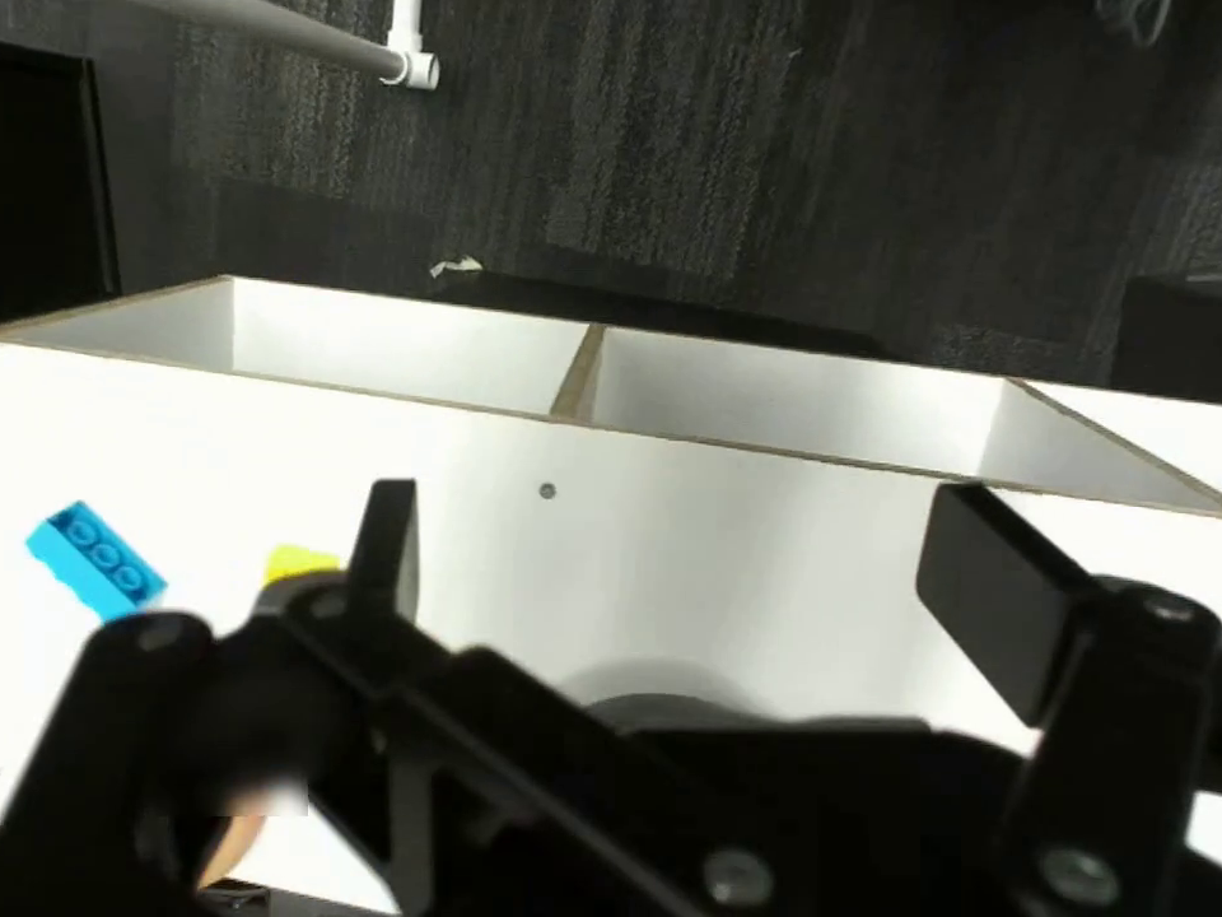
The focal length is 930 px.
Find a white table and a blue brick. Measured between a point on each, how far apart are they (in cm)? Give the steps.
White table: pixel (469, 470), depth ≈ 44.0 cm
Blue brick: pixel (97, 557), depth ≈ 46.3 cm
Offset across the image ≈ 19.0 cm
Depth offset = 46.3 − 44.0 = 2.3 cm
Straight-line distance = √(offset across the image² + depth offset²) = √(19.0² + 2.3²) = 19.1 cm
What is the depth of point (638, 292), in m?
1.206
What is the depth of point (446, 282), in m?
1.253
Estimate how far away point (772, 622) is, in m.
0.433
